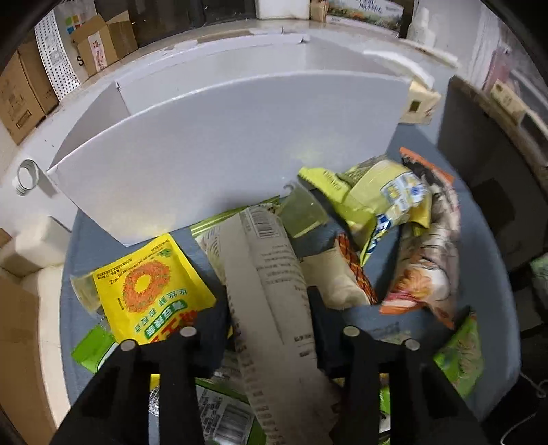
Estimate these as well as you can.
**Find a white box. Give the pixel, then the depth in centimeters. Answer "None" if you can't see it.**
(222, 144), 12.0 centimeters

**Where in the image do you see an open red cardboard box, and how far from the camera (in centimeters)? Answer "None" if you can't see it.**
None

